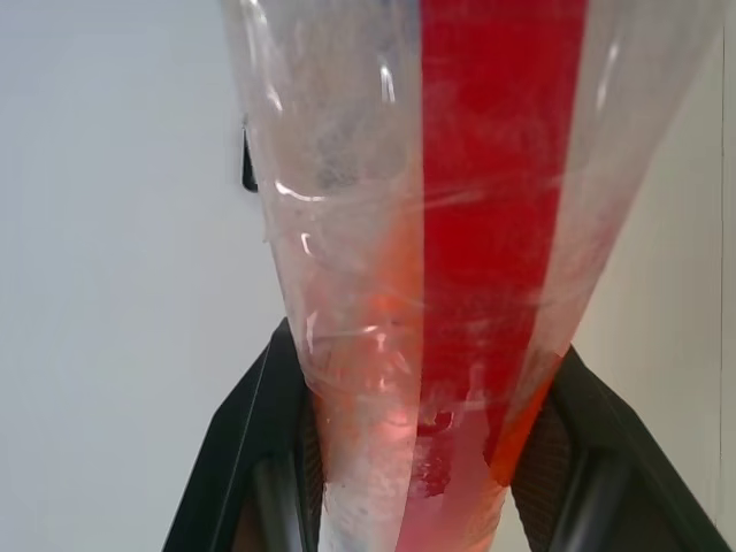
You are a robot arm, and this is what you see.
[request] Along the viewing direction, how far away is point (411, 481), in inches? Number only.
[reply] 2.8
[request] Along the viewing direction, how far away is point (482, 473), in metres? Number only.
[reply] 0.071
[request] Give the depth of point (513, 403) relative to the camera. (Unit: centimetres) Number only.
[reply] 6.6
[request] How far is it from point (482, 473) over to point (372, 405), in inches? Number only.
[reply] 0.9
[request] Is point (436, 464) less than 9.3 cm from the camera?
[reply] Yes.
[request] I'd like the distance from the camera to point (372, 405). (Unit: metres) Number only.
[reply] 0.066
